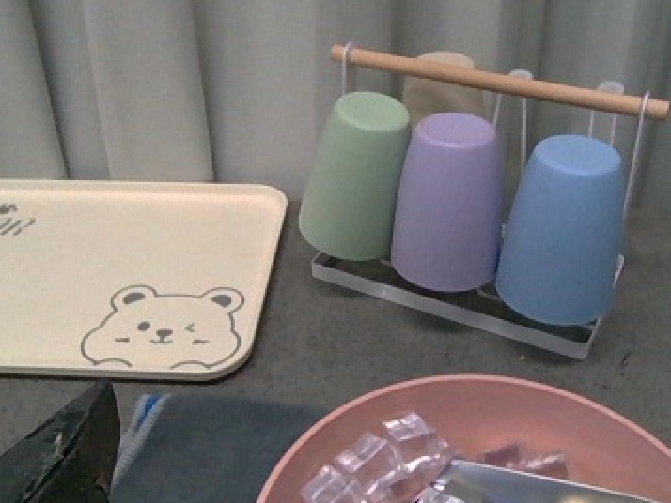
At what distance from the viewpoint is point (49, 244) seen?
2.191ft

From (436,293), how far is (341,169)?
0.416 ft

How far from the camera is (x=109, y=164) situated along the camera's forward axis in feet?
2.394

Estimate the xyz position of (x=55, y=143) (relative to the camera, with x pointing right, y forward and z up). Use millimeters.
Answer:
(-274, 733, 106)

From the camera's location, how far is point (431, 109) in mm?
590

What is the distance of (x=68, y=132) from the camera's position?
28.82 inches

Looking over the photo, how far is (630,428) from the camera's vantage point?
1.154ft

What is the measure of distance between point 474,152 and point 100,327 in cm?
30.8

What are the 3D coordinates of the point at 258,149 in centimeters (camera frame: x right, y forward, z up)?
(-7.5, 72.7, 10.0)

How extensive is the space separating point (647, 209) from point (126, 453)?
0.527 m

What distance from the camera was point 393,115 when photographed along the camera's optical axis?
0.510 m

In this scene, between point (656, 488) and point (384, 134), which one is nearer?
point (656, 488)

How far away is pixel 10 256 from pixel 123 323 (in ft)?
0.509

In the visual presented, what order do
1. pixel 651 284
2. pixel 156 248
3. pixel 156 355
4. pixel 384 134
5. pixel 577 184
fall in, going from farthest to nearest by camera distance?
1. pixel 156 248
2. pixel 651 284
3. pixel 156 355
4. pixel 384 134
5. pixel 577 184

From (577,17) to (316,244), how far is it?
0.327 m

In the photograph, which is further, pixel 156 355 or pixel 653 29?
pixel 653 29

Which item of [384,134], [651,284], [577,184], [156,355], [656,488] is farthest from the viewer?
[651,284]

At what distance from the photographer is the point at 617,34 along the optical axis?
0.641 metres

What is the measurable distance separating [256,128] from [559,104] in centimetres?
28.9

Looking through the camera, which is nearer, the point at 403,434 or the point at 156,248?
the point at 403,434

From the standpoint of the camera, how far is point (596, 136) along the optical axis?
0.555m

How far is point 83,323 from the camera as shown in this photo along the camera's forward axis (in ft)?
1.882

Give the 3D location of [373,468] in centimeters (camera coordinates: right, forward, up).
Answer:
(1.8, 35.7, -10.3)
